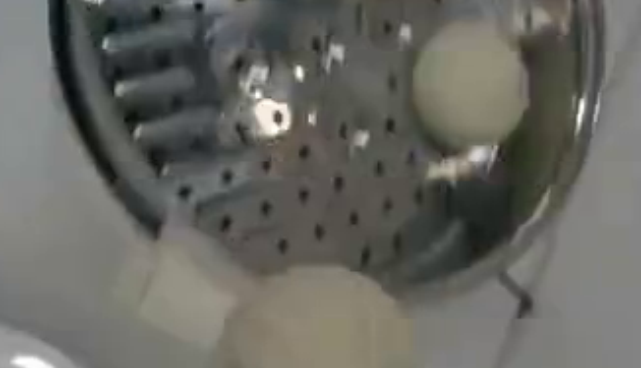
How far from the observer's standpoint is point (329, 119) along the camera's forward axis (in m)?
0.380

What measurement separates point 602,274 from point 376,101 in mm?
340

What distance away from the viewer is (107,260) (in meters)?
0.455

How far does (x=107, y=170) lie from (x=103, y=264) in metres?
0.162

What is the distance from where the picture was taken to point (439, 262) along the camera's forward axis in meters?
0.360

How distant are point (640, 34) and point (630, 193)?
0.666 feet

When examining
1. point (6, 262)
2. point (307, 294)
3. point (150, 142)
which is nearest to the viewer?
point (307, 294)

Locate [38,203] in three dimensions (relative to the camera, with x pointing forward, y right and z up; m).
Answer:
(0.441, -0.198, -0.014)

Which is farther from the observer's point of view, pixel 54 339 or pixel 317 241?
pixel 54 339

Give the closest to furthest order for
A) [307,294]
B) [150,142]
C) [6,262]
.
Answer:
1. [307,294]
2. [150,142]
3. [6,262]

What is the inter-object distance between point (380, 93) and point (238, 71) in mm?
88

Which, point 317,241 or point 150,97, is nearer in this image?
point 150,97

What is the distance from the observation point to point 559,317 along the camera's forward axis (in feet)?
1.953

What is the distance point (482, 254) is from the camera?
1.105 feet

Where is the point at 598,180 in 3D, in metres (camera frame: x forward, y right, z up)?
(0.642, 0.271, 0.003)

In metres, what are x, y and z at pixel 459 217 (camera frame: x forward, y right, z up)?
(0.391, 0.083, -0.021)

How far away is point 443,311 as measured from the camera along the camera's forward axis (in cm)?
57.4

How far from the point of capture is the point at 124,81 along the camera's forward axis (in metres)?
0.330

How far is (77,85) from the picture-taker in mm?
309

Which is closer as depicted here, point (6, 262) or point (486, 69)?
point (486, 69)

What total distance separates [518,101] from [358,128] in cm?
9.3

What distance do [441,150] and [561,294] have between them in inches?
10.84

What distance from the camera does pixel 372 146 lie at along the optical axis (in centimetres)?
39.0
